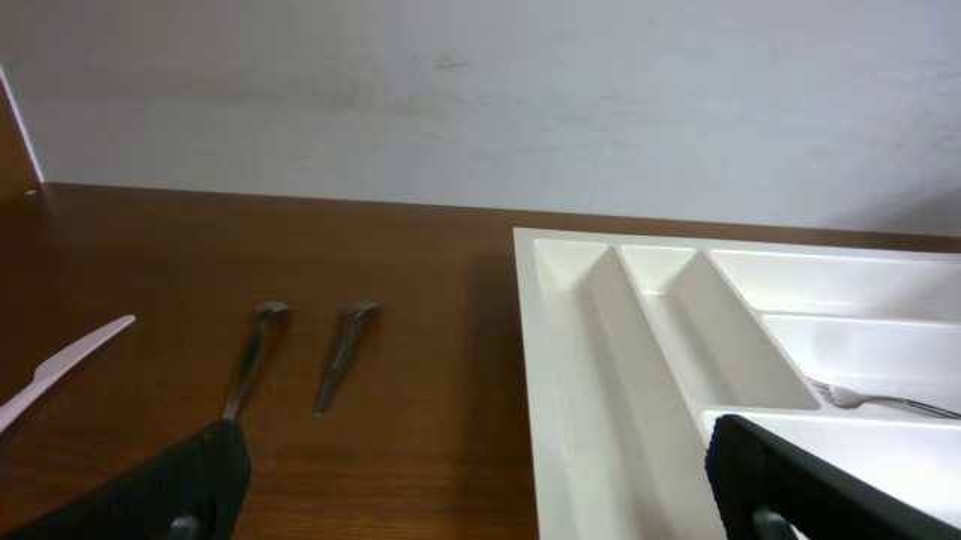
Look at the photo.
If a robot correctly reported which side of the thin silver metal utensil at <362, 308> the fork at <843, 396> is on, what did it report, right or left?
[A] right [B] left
A

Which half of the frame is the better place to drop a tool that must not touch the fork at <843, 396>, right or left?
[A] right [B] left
B

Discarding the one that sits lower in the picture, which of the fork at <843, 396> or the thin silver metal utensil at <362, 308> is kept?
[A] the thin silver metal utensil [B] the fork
A

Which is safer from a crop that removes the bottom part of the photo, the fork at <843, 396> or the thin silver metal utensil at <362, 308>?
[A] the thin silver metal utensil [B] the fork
A

